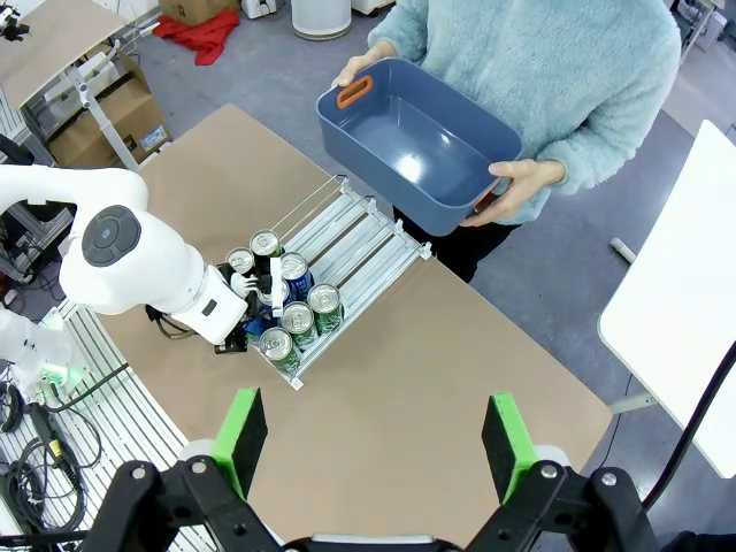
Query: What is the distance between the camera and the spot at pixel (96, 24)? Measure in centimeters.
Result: 122.5 cm
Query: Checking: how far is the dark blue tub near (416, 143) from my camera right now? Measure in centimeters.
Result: 68.4 cm
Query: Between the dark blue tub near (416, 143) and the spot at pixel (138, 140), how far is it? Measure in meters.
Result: 1.784 m
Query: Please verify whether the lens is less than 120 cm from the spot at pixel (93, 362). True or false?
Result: True
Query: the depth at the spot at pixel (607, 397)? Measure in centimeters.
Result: 162.5 cm
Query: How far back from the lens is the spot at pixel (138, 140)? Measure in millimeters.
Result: 1831 mm
